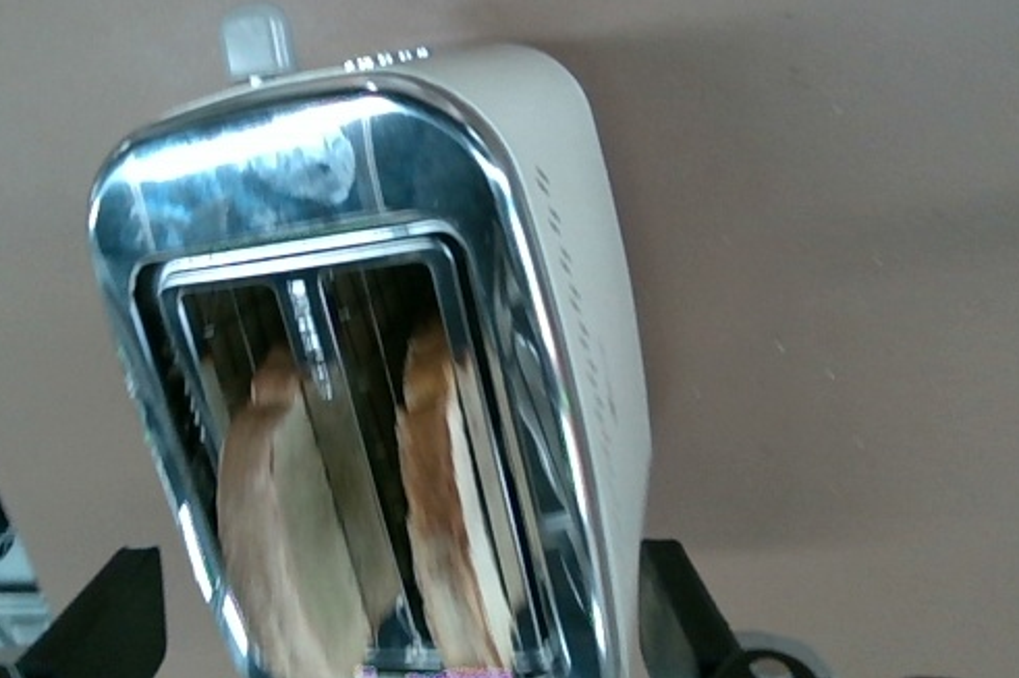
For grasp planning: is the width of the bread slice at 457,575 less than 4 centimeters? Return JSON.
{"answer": true}

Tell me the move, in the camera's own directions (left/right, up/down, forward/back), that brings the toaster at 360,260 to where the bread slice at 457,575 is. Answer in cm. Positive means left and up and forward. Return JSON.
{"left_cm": -2.8, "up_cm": -9.6, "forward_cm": 1.1}

